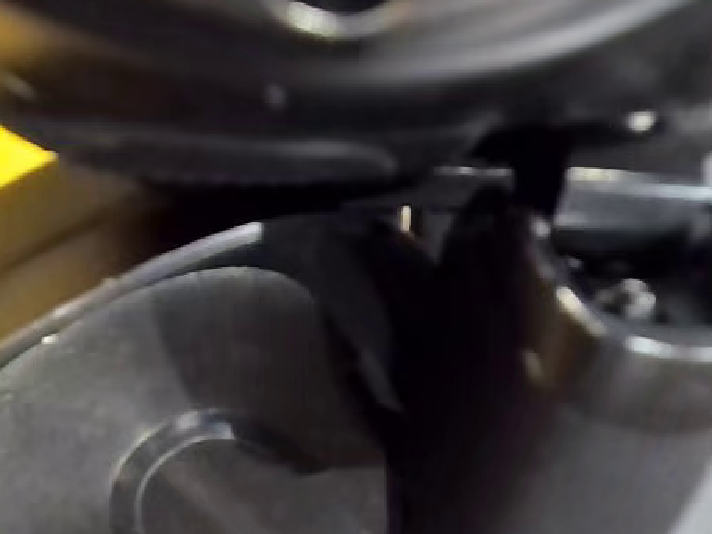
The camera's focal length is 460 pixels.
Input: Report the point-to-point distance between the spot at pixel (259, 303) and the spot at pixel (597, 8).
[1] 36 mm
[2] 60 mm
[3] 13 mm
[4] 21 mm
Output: [2]
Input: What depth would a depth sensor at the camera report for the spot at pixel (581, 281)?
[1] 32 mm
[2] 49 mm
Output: [2]
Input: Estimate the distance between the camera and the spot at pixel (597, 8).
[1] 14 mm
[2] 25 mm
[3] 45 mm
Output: [3]
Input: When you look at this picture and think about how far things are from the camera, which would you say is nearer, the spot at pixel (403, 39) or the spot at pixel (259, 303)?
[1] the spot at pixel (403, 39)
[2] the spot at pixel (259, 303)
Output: [1]
